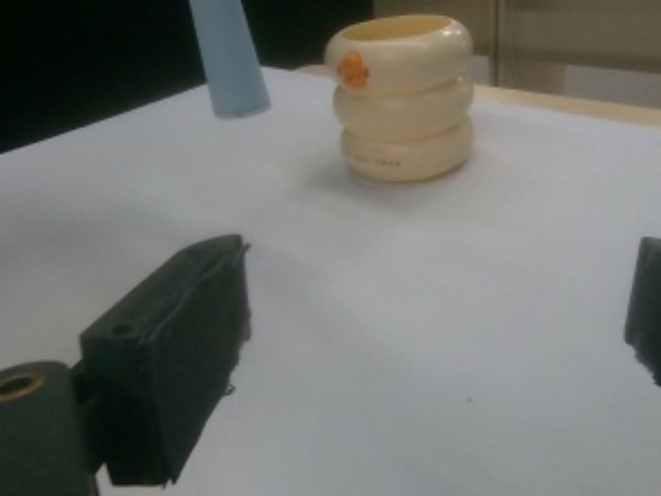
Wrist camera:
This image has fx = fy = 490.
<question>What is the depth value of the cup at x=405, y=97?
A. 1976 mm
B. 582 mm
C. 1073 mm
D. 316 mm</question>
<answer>D.</answer>
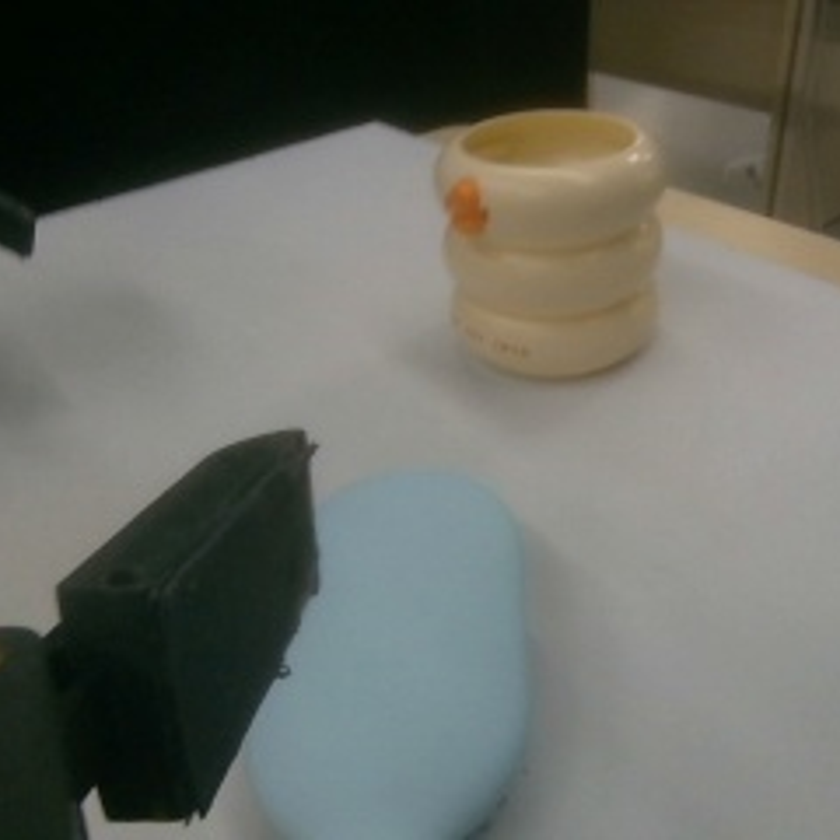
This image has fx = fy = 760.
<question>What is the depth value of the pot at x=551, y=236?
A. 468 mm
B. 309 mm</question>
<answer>B.</answer>
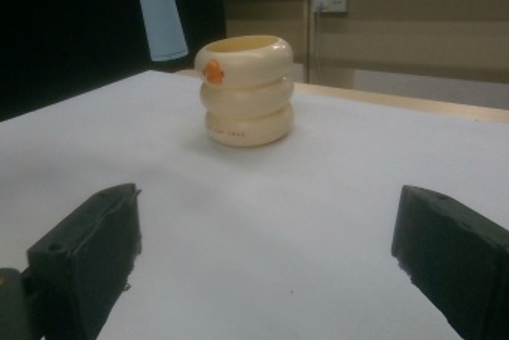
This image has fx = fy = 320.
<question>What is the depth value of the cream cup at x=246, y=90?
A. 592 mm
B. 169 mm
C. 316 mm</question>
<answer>C.</answer>
